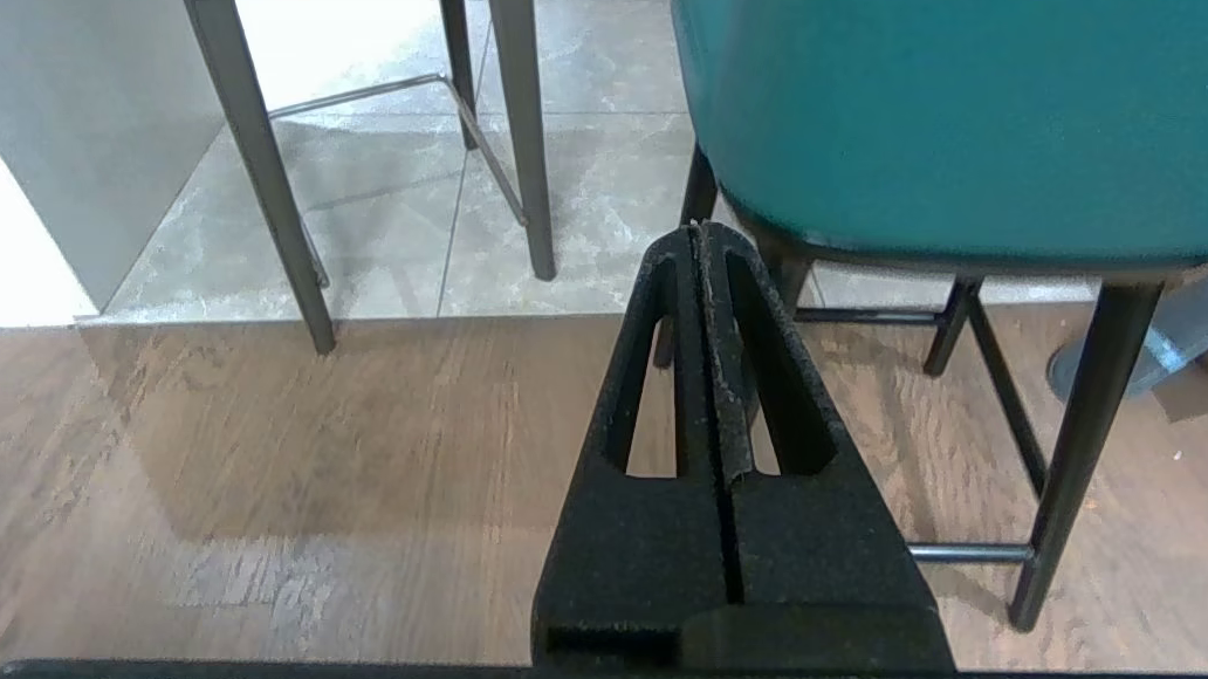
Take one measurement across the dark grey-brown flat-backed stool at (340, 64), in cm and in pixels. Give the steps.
Physical size ≈ 37.3 cm
Opposite edges: (222, 103), (532, 1)
Apparent size = √((532 − 222)² + (103 − 1)²) = 326 px
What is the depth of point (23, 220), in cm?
100.5
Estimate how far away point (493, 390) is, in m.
1.06
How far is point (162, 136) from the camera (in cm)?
131.1
